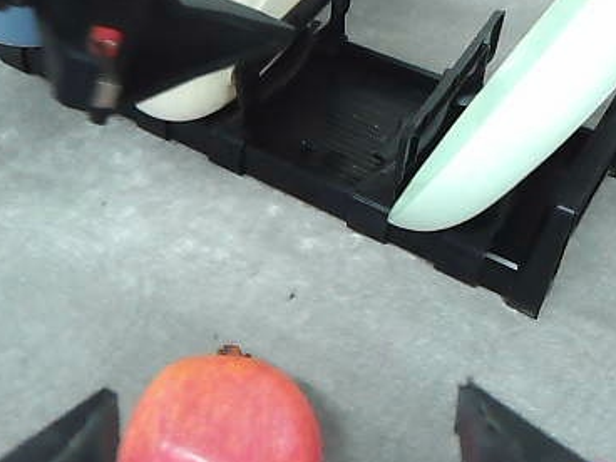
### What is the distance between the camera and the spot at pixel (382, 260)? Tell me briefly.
390 millimetres from the camera.

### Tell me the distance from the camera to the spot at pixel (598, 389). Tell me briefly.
I'd estimate 343 millimetres.

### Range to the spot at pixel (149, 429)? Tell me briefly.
About 268 millimetres.

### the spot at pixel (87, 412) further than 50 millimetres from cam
yes

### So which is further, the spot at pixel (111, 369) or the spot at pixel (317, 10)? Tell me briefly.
The spot at pixel (317, 10) is more distant.

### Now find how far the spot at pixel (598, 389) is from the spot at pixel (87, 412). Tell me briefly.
285 millimetres or so.

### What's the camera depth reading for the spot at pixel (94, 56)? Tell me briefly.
276 millimetres, roughly.

